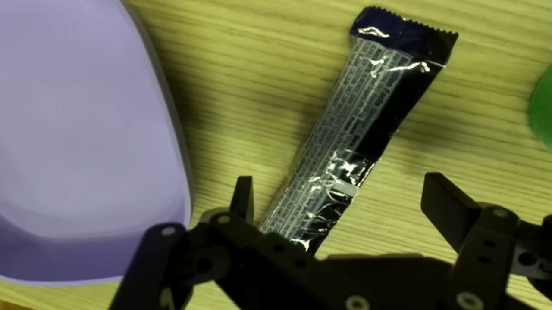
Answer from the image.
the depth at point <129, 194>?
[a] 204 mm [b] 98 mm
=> [a]
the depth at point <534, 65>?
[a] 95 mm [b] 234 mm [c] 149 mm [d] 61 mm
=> [c]
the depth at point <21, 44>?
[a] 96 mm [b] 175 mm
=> [b]
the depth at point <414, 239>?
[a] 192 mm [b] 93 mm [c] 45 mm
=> [a]
